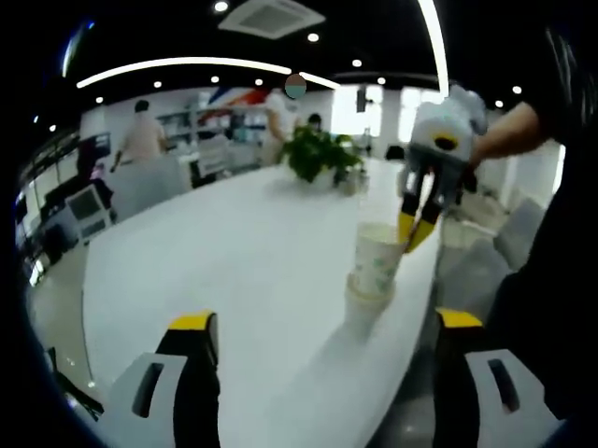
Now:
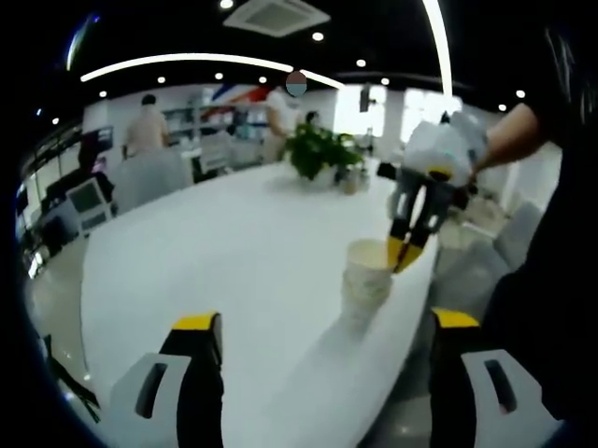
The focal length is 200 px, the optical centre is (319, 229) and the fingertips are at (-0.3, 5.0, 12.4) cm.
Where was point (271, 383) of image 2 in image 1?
[273, 388]
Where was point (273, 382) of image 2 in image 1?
[275, 387]
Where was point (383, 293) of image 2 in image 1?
[387, 296]
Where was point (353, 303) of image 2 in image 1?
[356, 307]
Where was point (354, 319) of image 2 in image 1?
[357, 324]
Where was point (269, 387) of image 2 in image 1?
[272, 392]
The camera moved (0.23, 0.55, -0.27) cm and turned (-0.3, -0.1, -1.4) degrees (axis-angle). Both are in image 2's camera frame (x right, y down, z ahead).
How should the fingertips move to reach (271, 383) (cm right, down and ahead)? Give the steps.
Same point in image 1: (273, 388)
Lens distortion: too large to triangulate
Depth ≈ 21.1 cm
Right of the camera ≈ -6.7 cm
Down from the camera ≈ 21.5 cm
Offset = (right, down, depth) - fingertips = (-6.7, 21.5, 21.1) - (-0.3, 5.0, 12.4) = (-6.4, 16.5, 8.7) cm
Between the fingers? no
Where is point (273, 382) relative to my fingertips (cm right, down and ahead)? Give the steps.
Same point in image 1: (275, 387)
Lens distortion: too large to triangulate
Depth ≈ 21.3 cm
Right of the camera ≈ -6.5 cm
Down from the camera ≈ 21.4 cm
Offset = (right, down, depth) - fingertips = (-6.5, 21.4, 21.3) - (-0.3, 5.0, 12.4) = (-6.2, 16.4, 8.9) cm
Between the fingers? no
